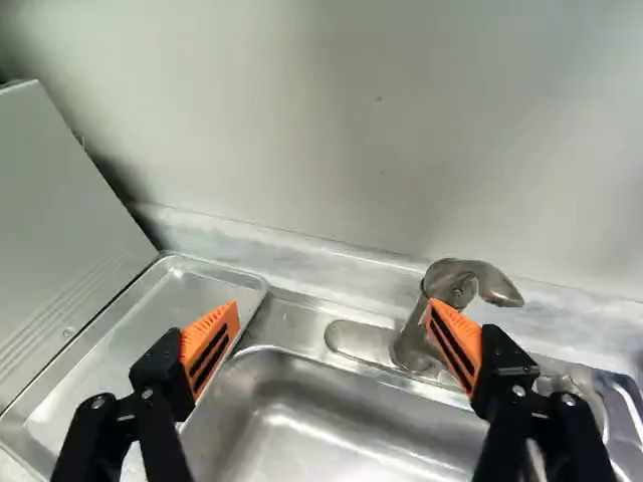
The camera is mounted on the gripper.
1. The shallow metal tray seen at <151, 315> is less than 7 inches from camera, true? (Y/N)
N
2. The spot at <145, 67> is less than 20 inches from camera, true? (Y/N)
Y
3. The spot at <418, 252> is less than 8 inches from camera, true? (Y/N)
N
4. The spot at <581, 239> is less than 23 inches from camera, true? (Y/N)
Y
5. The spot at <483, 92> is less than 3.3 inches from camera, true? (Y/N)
N
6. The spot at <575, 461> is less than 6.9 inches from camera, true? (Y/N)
Y
